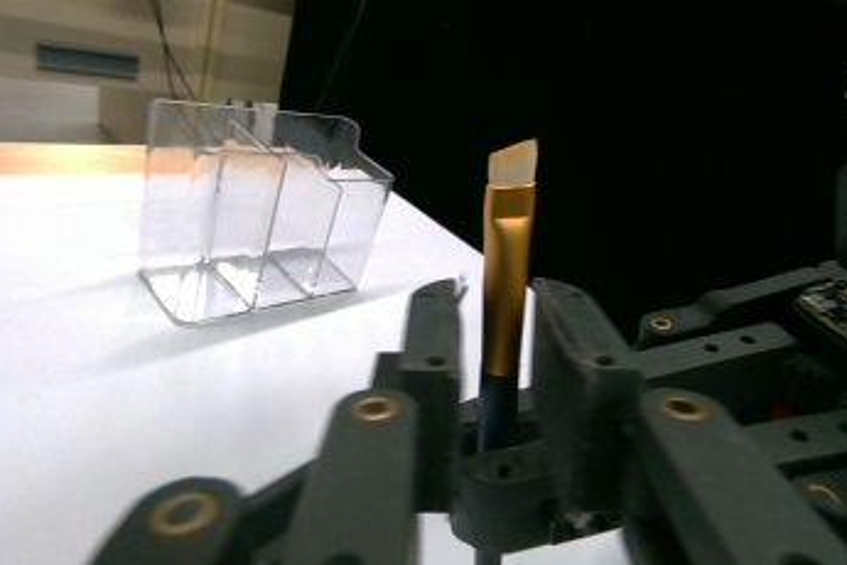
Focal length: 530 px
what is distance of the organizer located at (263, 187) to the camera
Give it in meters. I'd say 0.265 meters.
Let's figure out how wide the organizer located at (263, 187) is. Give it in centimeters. Best guess: 13.1 centimeters.
